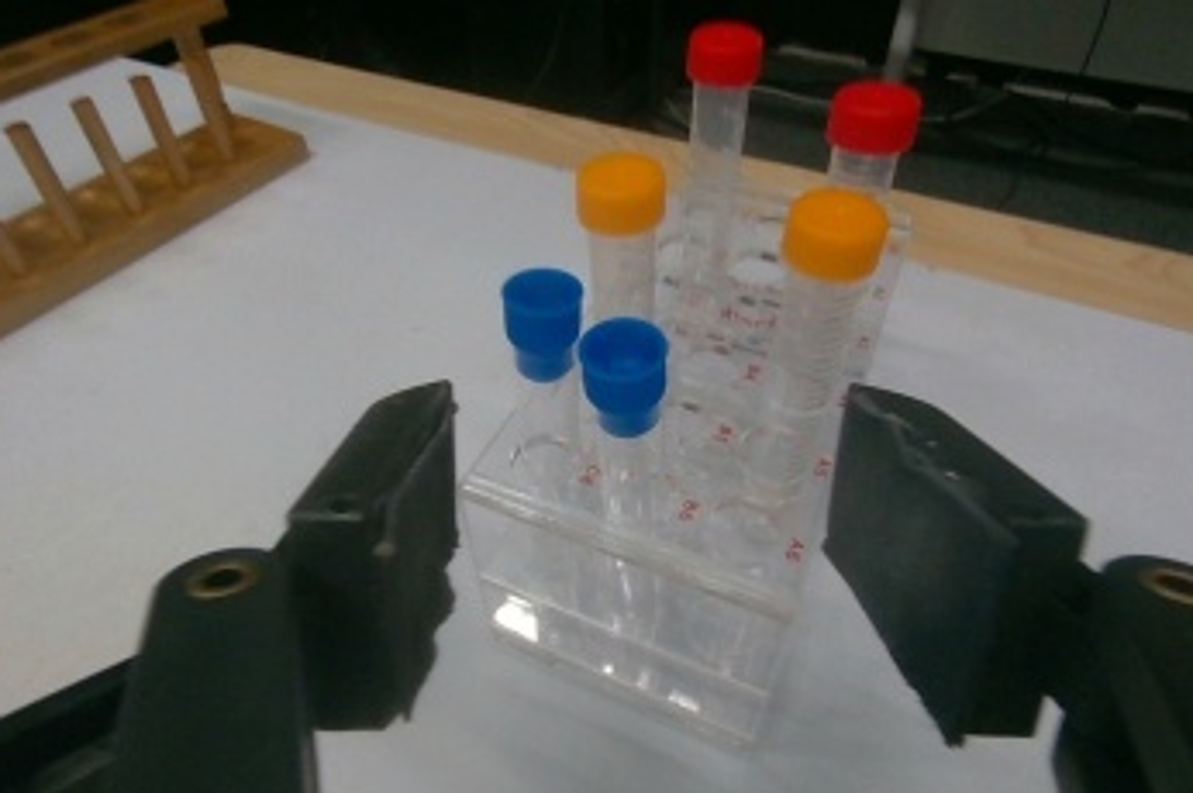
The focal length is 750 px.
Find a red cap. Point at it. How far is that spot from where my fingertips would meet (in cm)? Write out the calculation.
Where the fingertips would meet: pixel (630, 443), depth ~ 11.2 cm
Red cap: pixel (725, 43), depth ~ 21.3 cm
Forward = object depth - fingertip depth = 21.3 - 11.2 = 10.1 cm
Right of the fingertips ~ 3.5 cm
Down from the fingertips ~ -10.8 cm
Distance = sqrt(forward**2 + right**2 + down**2) = sqrt(10.1**2 + 3.5**2 + (-10.8)**2) = 15.2 cm
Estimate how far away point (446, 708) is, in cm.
21.0
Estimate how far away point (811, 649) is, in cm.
21.8
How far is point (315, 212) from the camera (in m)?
0.400
